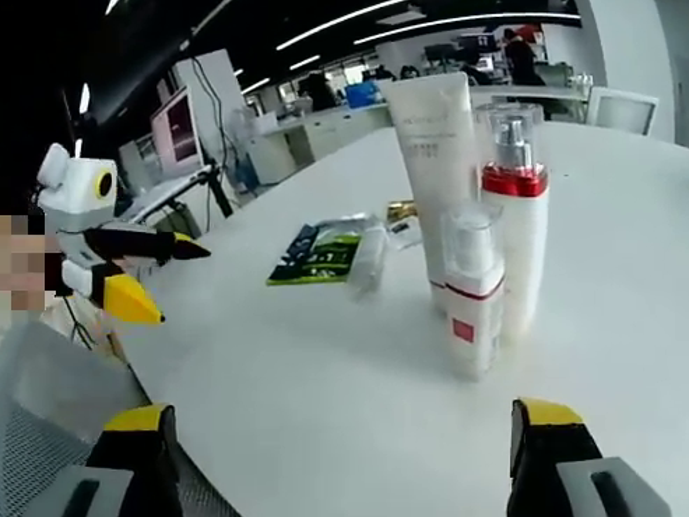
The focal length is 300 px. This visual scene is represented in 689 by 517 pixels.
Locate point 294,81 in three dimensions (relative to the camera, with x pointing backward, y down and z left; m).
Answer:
(-4.782, -3.331, 0.926)

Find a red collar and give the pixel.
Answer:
[515,182]

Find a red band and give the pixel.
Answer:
[474,296]

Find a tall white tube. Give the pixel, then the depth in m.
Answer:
[438, 151], 0.169 m

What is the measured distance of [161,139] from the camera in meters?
0.77

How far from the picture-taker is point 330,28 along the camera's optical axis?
161.37 inches

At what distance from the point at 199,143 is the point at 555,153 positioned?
2.796ft

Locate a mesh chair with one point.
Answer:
[38,431]

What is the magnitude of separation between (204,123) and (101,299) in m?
4.57

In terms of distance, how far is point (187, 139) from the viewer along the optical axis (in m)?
0.68

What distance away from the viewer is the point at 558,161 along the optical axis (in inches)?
18.21

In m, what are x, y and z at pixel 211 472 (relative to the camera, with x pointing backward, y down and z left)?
(-0.166, 0.164, 0.103)

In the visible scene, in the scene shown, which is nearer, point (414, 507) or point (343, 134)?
point (414, 507)

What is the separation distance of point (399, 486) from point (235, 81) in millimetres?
5218

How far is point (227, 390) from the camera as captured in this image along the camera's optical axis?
0.24m

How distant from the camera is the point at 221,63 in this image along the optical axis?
3.77 m

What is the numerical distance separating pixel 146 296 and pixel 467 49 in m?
5.39

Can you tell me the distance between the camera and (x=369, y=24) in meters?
4.02

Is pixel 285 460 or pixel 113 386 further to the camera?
pixel 113 386

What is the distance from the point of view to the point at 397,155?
2.360ft

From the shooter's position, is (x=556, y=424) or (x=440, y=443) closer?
(x=556, y=424)
